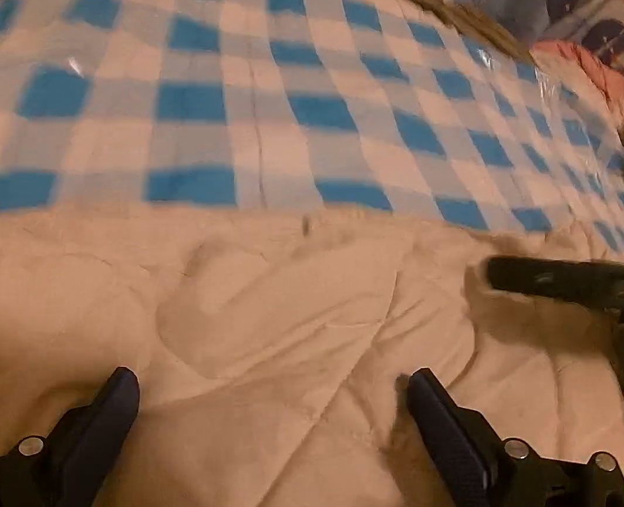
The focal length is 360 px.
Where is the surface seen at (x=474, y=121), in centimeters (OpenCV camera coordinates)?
(18.3, -14.7, 35.6)

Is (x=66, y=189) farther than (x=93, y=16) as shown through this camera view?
No

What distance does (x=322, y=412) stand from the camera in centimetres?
11.4

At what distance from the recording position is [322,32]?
0.342 metres

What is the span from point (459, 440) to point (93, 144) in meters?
0.227

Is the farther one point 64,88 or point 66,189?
point 64,88

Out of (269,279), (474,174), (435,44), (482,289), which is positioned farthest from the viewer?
(435,44)

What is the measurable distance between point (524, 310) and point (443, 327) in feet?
0.177

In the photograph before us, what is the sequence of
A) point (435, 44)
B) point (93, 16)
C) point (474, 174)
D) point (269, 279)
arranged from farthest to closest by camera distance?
point (435, 44) → point (474, 174) → point (93, 16) → point (269, 279)

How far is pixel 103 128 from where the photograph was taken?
7.42 inches

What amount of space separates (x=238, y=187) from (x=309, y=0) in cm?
30.8

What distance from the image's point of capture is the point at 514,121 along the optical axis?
1.293 ft

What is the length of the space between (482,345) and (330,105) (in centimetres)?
22.1

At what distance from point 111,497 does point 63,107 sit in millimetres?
224

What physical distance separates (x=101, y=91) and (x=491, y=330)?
278 mm

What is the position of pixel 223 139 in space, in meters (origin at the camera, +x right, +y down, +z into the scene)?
(-0.055, -0.073, 0.218)

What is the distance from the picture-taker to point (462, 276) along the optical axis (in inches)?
6.84

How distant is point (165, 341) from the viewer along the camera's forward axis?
0.381 feet

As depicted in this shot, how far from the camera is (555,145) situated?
0.421m

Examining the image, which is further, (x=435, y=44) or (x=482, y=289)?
(x=435, y=44)

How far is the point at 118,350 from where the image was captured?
0.356 ft

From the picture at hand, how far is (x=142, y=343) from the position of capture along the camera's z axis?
0.113 m

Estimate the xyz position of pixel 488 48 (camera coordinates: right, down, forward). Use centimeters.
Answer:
(28.5, -32.2, 45.4)
